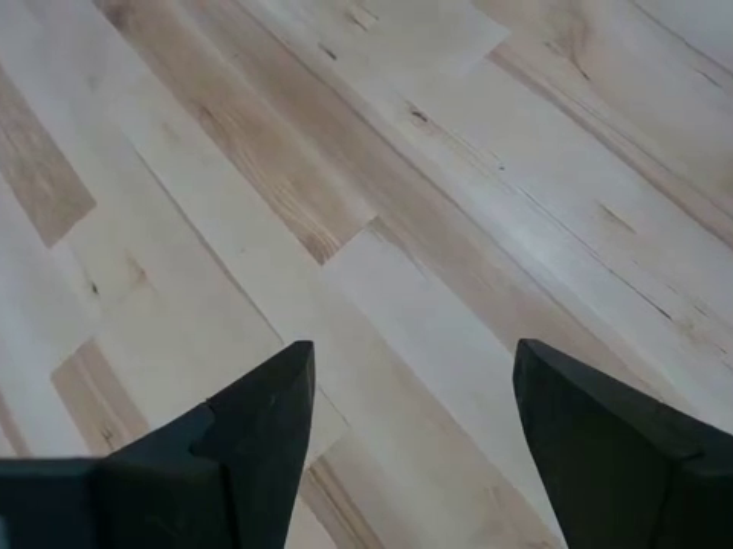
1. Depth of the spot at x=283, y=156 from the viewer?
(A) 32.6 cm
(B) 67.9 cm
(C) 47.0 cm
(A)
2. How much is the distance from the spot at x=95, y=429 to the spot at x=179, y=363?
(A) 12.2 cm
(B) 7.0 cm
(B)
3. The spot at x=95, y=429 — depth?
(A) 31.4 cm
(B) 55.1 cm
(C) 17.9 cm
(A)
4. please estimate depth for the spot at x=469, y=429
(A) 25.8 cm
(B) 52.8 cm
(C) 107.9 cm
(A)
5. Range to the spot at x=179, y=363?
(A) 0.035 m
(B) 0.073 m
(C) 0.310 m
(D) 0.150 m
(C)
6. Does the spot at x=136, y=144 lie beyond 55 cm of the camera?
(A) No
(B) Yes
(A)
